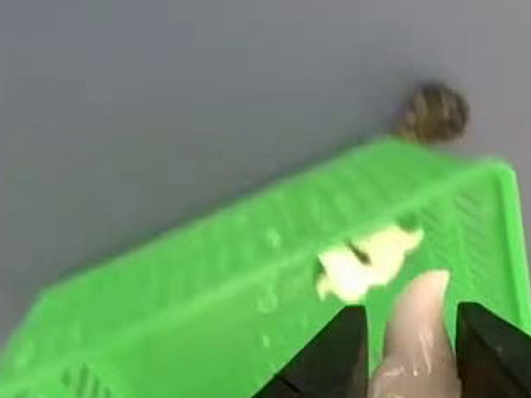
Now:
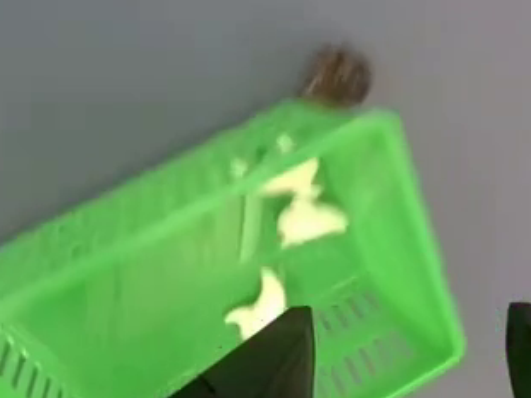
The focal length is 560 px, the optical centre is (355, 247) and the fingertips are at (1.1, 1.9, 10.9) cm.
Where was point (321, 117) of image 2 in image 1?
[425, 156]
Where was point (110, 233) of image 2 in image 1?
[211, 270]
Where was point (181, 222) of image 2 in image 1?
[289, 261]
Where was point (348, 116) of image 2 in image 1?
[457, 159]
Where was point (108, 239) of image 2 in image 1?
[211, 278]
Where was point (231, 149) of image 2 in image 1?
[336, 186]
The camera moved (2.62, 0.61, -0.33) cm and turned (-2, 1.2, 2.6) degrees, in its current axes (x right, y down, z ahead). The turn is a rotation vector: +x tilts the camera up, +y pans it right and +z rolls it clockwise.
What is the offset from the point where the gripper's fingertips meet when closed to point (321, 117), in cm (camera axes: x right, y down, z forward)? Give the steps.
In image 1: (425, 156)
Lens distortion: small
Corrected for the turn = (425, 156) rotated by (2, -1.2, -2.6) degrees = (409, 133)
Shift in x = 409 - 321 = 88 px
Pixels from centre = 409 - 355 = 54 px
Depth = (focal length * move right - pixels from centre * move ahead) / shift = (560 * 2.62 - 54 * (-0.33)) / 88 = (1467.2 - (-17.82)) / 88 = 1485.02 / 88 = 16.9 cm
Right of the camera = (x - centre x) * depth / focal length = (321 - 355) * 16.9 / 560 = -1.0 cm
Down from the camera = (y - centre y) * depth / focal length = (117 - 247) * 16.9 / 560 = -3.9 cm
From the fingertips = (right, down, depth) - fingertips = (-1.0, -3.9, 16.9) - (1.1, 1.9, 10.9) = (-2.1, -5.8, 6.0) cm
Between the fingers? no
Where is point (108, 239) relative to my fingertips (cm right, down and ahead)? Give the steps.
In image 1: (211, 278)
Lens distortion: small
Corrected for the turn = (211, 278) rotated by (2, -1.2, -2.6) degrees = (200, 265)
Shift in x = 200 - 108 = 92 px
Pixels from centre = 200 - 355 = -155 px
Depth = (focal length * move right - pixels from centre * move ahead) / shift = (560 * 2.62 - (-155) * (-0.33)) / 92 = (1467.2 - 51.15) / 92 = 1416.05 / 92 = 15.4 cm
Right of the camera = (x - centre x) * depth / focal length = (108 - 355) * 15.4 / 560 = -6.8 cm
Down from the camera = (y - centre y) * depth / focal length = (239 - 247) * 15.4 / 560 = -0.2 cm
From the fingertips = (right, down, depth) - fingertips = (-6.8, -0.2, 15.4) - (1.1, 1.9, 10.9) = (-7.9, -2.1, 4.5) cm
Between the fingers? no
